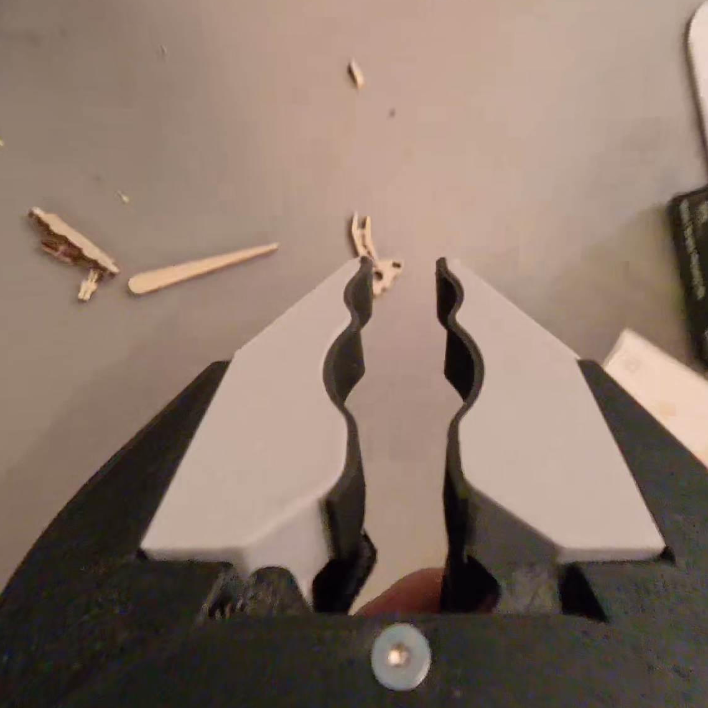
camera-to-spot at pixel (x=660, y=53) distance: 0.25 metres
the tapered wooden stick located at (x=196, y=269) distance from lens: 0.19 metres
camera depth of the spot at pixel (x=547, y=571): 0.06 metres
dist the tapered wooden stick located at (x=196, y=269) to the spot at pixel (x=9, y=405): 0.07 metres
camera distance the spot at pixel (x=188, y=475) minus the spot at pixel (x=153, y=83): -0.11 metres
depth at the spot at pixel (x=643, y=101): 0.24 metres
